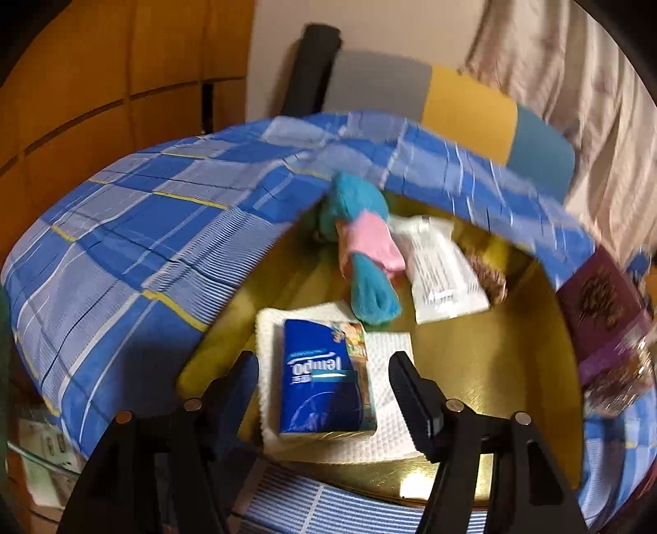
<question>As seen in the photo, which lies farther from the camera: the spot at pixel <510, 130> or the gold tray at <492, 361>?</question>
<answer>The spot at pixel <510, 130></answer>
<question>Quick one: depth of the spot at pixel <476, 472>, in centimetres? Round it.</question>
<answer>4 centimetres</answer>
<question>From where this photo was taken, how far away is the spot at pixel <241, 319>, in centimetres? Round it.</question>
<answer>15 centimetres</answer>
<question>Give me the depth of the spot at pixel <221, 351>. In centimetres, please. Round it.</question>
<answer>13 centimetres</answer>
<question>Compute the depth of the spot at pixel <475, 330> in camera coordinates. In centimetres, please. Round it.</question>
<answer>21 centimetres</answer>
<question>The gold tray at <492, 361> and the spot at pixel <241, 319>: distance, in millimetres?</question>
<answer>214 millimetres</answer>
